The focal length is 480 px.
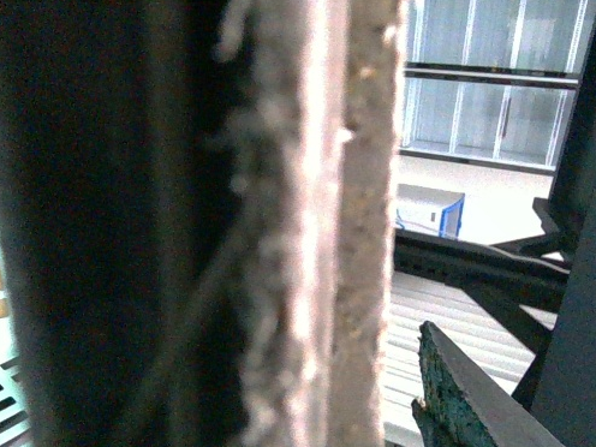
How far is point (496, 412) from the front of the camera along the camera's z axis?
70 mm

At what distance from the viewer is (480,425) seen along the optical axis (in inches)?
2.71

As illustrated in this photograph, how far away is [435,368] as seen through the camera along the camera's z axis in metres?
0.09

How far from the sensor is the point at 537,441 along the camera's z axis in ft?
0.21
